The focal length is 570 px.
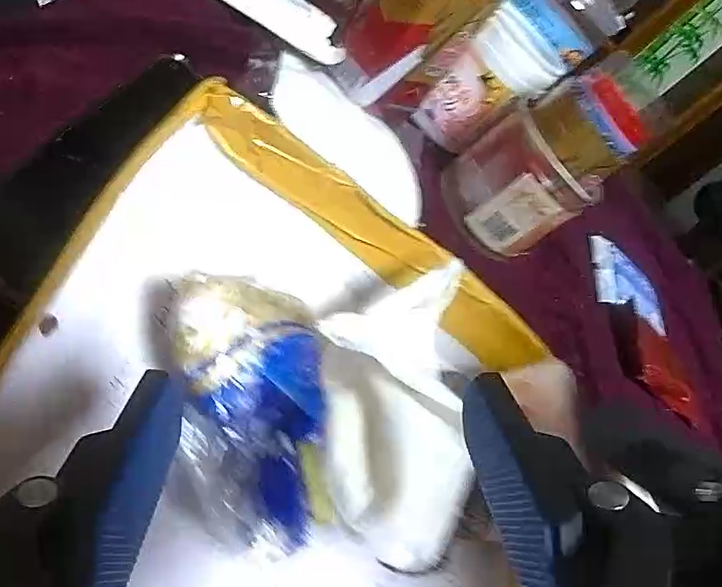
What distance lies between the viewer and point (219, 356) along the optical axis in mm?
157

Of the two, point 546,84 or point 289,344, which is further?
point 546,84

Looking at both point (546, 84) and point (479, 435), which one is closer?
point (479, 435)

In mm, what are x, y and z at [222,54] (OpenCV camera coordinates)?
(-75, -130, 285)

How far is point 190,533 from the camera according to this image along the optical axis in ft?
0.51

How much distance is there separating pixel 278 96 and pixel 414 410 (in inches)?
7.84

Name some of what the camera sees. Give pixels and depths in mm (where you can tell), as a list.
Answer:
- white cloth (396, 426): 182 mm
- blue-and-clear plastic packet (254, 409)

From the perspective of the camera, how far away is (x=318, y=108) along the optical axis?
0.32m

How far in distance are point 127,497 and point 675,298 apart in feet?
2.50

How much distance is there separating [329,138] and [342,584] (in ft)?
0.77

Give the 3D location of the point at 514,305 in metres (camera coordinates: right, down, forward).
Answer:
(0.104, 0.009, 0.375)

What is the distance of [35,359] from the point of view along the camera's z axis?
0.14m

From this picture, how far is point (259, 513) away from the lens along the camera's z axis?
0.510 feet

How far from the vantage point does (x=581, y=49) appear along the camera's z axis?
426 mm

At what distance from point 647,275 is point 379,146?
46.4cm

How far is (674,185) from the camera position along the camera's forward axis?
14.970ft

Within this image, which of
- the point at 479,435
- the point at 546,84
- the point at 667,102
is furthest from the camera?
the point at 667,102

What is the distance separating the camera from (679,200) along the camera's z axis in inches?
173.68
